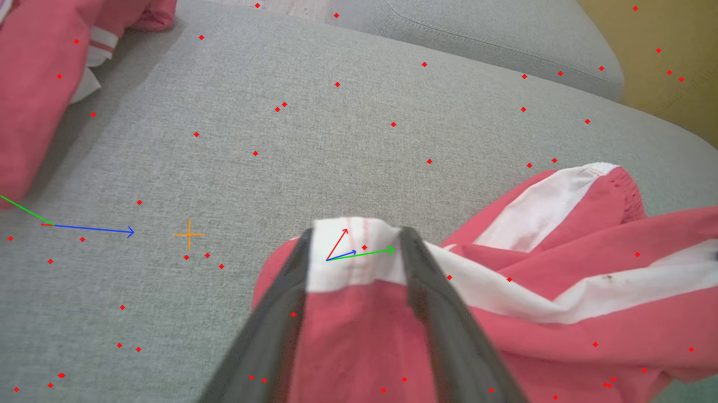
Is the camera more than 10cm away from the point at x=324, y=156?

yes

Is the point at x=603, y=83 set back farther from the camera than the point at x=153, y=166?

yes

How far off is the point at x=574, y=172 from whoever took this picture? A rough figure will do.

19cm

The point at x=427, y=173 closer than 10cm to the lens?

no

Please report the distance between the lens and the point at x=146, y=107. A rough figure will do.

17cm

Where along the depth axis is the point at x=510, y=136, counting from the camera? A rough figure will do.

24cm

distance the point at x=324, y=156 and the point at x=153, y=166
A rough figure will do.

10cm

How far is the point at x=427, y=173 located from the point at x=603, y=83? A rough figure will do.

56cm

